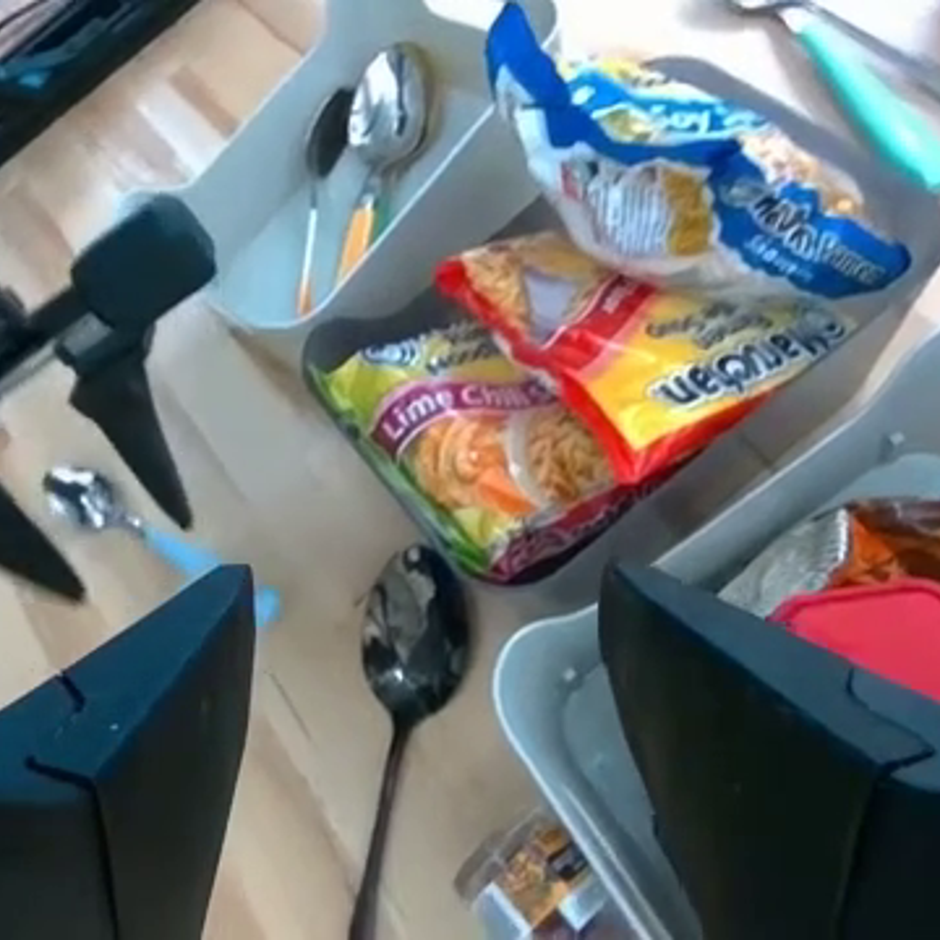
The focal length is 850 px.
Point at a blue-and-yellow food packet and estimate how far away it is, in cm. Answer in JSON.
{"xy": [701, 207], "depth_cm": 24.5}
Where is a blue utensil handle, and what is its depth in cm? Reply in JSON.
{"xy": [894, 126], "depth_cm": 35.6}
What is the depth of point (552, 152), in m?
0.262
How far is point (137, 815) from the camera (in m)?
0.066
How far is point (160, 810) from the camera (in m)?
0.071
